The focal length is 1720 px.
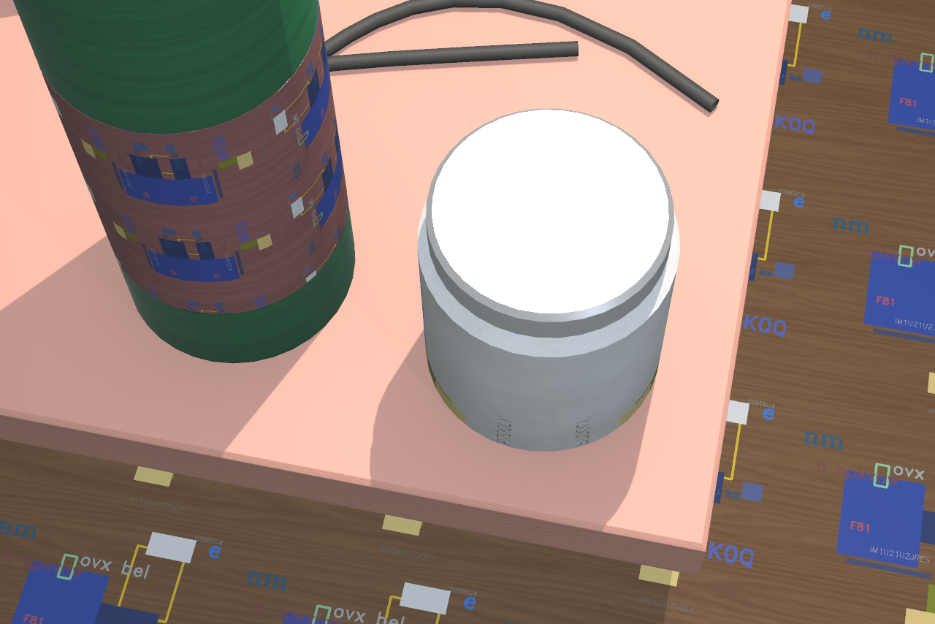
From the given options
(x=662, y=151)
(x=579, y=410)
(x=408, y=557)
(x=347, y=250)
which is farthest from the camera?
(x=408, y=557)

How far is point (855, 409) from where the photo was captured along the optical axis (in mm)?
1385

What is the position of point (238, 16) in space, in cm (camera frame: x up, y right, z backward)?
(8.1, -6.3, -47.1)

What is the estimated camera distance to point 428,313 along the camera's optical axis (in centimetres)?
58.1

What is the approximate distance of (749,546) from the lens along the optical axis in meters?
1.333

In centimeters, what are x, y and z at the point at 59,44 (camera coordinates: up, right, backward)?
(7.4, -11.4, -47.8)

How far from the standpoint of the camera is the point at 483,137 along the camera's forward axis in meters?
0.564

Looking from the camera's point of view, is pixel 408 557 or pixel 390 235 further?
pixel 408 557

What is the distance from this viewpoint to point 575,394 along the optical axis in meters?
0.576

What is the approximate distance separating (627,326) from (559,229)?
0.038 m

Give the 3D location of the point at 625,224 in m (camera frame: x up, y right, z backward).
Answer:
(0.028, 0.051, -0.548)

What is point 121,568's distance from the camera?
133.2 cm

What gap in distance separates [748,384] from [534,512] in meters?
0.809

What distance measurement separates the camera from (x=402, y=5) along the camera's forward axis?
710 mm

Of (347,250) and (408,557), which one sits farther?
(408,557)

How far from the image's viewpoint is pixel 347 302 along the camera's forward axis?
65.4 cm

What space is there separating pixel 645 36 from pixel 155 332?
0.235 m

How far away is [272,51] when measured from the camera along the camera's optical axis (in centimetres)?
49.5

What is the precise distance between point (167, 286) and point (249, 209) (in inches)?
2.35

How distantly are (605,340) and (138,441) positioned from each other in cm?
18.8

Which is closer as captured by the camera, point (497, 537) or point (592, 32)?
point (592, 32)

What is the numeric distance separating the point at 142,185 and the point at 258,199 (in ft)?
0.123

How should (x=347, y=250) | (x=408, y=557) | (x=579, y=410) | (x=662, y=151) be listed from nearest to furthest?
(x=579, y=410) → (x=347, y=250) → (x=662, y=151) → (x=408, y=557)
